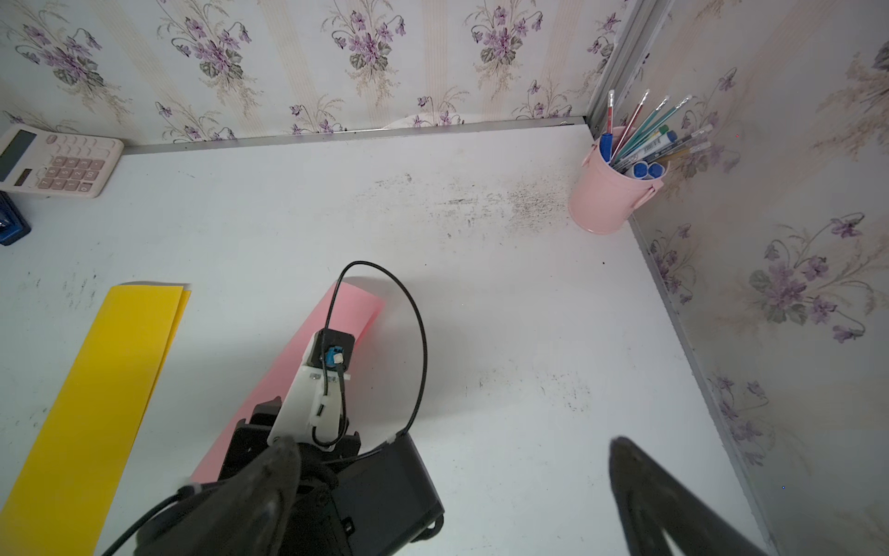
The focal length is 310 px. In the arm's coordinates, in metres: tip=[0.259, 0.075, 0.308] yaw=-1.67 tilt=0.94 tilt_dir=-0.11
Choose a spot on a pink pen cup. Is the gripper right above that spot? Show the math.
Pink pen cup: at (607, 198)
Where the gripper would land: (443, 450)
Gap right in the picture ≈ 0.228 m
Gap up in the picture ≈ 0.301 m
Picture right, in the arm's axes = (cos(yaw), sin(yaw)) = (cos(-1.67), sin(-1.67)) = (-0.099, -0.995)
Picture up, in the arm's axes = (-sin(yaw), cos(yaw)) = (0.995, -0.099)
Move = gap right * picture right + gap up * picture up = 0.228 * (-0.099, -0.995) + 0.301 * (0.995, -0.099) = (0.277, -0.257) m
New position = tip + move = (0.259, 0.075) + (0.277, -0.257) = (0.536, -0.182) m
Length of the move = sqrt(0.277^2 + (-0.257)^2) = 0.378 m
Lined up (within 0.02 m)? 0.378 >= 0.02, so no
